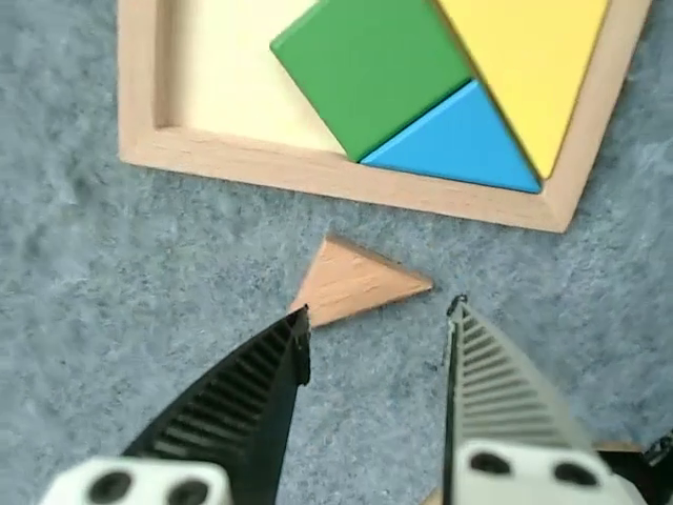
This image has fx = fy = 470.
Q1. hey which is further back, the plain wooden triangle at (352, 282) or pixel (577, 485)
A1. The plain wooden triangle at (352, 282), I'd say.

